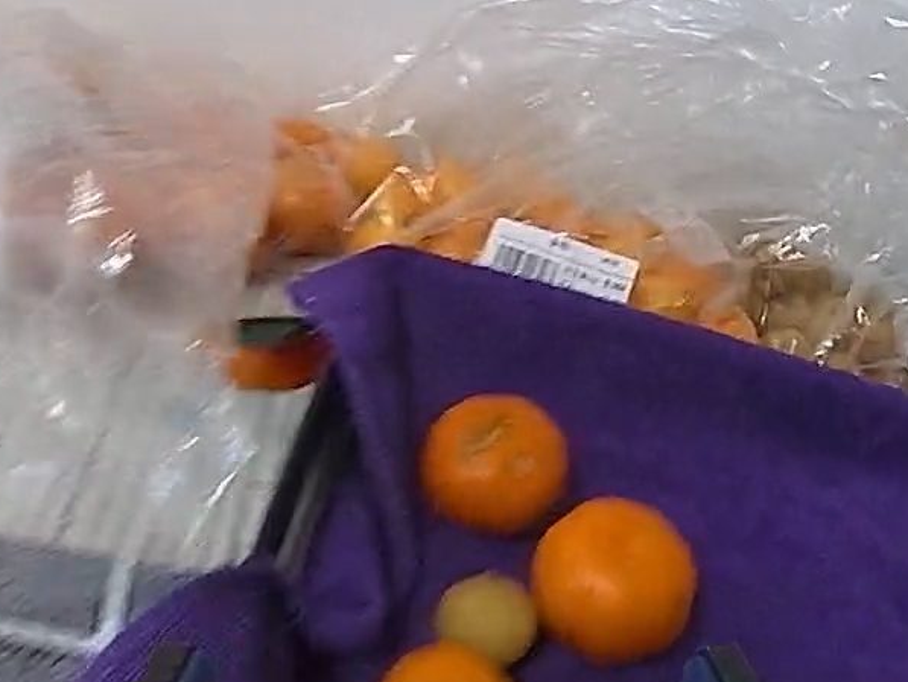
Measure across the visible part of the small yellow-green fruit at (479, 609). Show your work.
Real size ≈ 2.4 cm
Opposite edges: (445, 593), (535, 637)
Size in the image = √((535 − 445)² + (637 − 593)²) = 100 px
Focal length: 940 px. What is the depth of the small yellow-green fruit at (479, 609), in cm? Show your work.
Depth = focal length × real size ÷ size in the image = 940 × 2.4 ÷ 100 = 22.6 cm
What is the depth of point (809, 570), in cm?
28.4
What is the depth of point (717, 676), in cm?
10.2
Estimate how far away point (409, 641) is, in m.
0.231
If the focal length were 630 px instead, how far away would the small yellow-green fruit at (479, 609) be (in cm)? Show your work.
Depth = focal length × real size ÷ size in the image = 630 × 2.4 ÷ 100 = 15.1 cm
